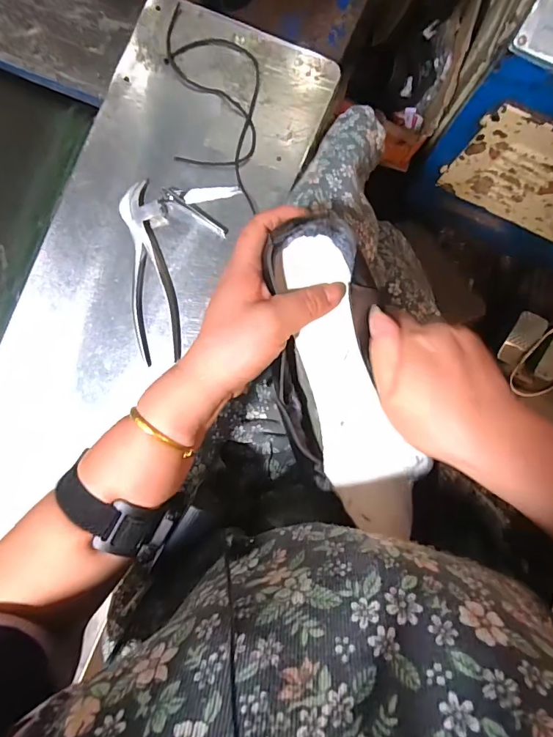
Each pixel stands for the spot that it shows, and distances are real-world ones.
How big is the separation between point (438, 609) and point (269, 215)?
0.260 m

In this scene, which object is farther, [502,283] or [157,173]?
[502,283]

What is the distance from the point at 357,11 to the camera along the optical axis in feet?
1.730

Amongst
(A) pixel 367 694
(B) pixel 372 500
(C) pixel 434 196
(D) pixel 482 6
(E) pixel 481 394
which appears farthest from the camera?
(C) pixel 434 196

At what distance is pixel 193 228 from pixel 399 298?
251mm

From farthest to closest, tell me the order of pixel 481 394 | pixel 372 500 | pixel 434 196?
pixel 434 196
pixel 372 500
pixel 481 394

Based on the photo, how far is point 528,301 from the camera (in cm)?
119.1

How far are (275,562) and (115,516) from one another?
11.1 centimetres

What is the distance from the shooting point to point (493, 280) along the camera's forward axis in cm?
120.0

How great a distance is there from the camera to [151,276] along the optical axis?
46.2cm

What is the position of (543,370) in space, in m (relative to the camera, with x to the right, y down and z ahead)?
(0.733, 0.005, 1.166)

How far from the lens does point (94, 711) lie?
6.69 inches

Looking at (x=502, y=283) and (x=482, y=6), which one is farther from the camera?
(x=502, y=283)

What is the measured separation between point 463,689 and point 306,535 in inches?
4.21

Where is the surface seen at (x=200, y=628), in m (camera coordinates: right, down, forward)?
(-0.035, 0.119, 0.193)

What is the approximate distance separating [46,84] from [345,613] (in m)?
0.596

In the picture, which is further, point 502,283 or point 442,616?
point 502,283

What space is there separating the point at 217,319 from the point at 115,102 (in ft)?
1.111

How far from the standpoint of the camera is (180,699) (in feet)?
0.537

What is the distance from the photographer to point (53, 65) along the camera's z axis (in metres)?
0.470

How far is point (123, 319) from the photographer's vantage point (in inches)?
18.14

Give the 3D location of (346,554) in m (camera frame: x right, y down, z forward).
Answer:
(0.037, 0.099, 0.224)

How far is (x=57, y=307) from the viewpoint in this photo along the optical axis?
47.1 cm
